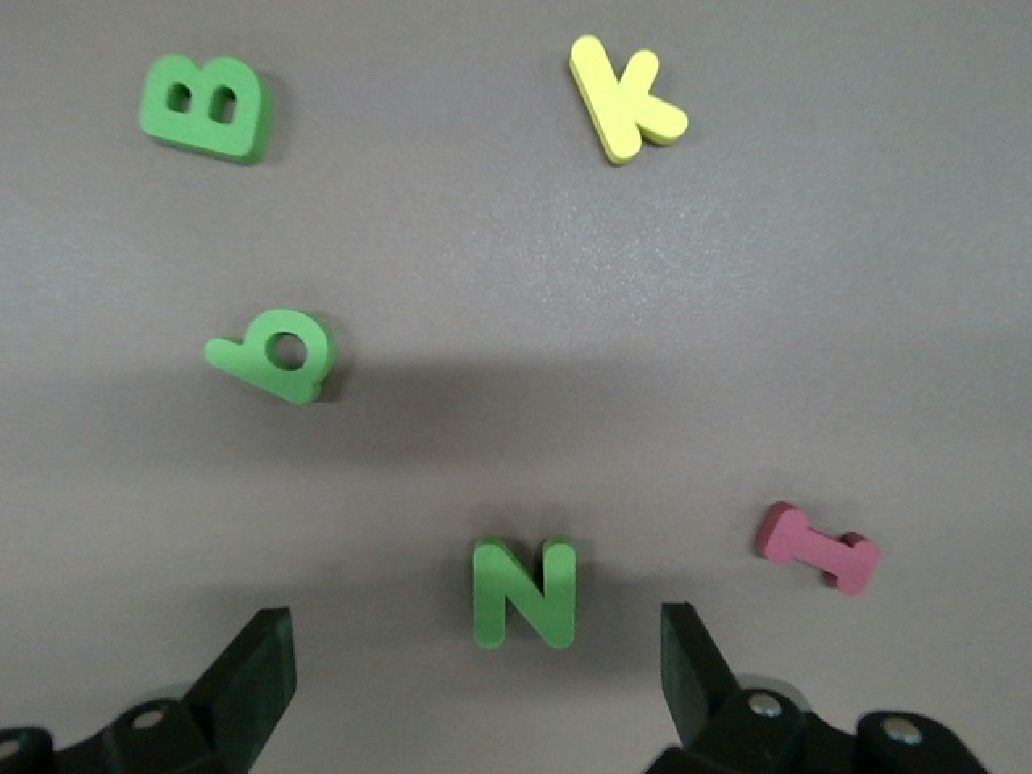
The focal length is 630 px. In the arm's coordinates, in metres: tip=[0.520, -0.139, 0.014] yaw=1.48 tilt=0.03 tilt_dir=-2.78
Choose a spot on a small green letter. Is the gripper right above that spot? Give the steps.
Small green letter: at (184, 105)
Going straight down, the gripper lands at: (481, 593)
Gap right in the picture ~ -0.081 m
Gap up in the picture ~ 0.137 m
Picture right, in the arm's axes = (cos(yaw), sin(yaw)) = (cos(1.48), sin(1.48)) = (0.091, 0.996)
Picture up, in the arm's axes = (-sin(yaw), cos(yaw)) = (-0.996, 0.091)
Move = gap right * picture right + gap up * picture up = -0.081 * (0.091, 0.996) + 0.137 * (-0.996, 0.091) = (-0.144, -0.068) m
Target = tip + move = (0.520, -0.139) + (-0.144, -0.068) = (0.376, -0.207) m
Length of the move = sqrt((-0.144)**2 + (-0.068)**2) = 0.159 m
Lined up (within 0.02 m)? 0.159 >= 0.02, so no
